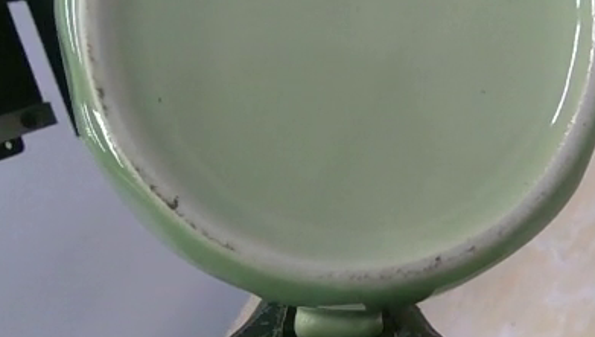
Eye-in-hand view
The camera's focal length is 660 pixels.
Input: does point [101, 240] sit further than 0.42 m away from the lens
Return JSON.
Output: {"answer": true}
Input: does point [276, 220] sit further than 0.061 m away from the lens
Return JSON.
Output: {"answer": true}
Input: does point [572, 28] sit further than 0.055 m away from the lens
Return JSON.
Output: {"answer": true}
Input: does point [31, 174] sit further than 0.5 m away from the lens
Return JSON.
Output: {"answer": true}
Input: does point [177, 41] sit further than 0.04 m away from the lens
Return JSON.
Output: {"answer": true}
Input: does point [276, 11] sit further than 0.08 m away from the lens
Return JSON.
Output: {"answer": true}
